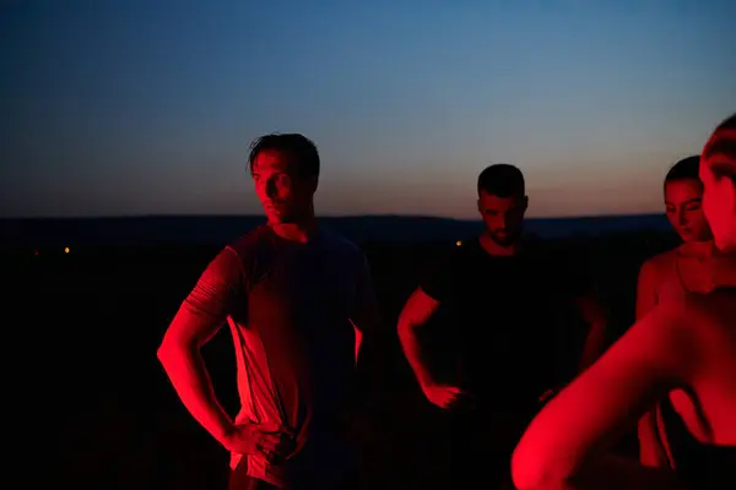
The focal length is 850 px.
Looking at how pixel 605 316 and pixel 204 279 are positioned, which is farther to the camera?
pixel 605 316

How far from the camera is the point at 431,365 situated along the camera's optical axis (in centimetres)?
444

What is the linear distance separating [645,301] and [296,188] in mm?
1800

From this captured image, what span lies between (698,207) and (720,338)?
273 cm

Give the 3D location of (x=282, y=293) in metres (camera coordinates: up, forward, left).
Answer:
(-0.17, 3.01, 0.30)

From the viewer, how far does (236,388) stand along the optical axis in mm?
11492

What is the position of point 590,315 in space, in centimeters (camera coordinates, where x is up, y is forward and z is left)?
(-35, 427, -111)

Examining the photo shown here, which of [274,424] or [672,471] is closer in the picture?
[672,471]

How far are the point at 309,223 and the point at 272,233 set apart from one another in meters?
0.15

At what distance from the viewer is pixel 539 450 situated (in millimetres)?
1276

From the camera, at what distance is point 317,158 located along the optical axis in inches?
126

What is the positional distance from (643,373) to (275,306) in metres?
1.89

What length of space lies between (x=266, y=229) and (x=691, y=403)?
2.03 m

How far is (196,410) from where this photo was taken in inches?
113

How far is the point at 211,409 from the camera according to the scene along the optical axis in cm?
288

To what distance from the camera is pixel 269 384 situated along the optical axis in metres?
2.99

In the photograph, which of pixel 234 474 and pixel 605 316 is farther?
pixel 605 316

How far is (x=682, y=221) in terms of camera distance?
3.83 meters

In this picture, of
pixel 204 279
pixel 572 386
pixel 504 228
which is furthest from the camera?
pixel 504 228

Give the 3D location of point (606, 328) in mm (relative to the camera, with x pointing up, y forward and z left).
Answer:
(-423, 4293, -1201)

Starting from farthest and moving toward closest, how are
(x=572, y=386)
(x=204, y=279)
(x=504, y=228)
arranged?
1. (x=504, y=228)
2. (x=204, y=279)
3. (x=572, y=386)

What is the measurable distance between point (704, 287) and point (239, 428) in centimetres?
198

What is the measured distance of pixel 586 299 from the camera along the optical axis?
13.9 feet
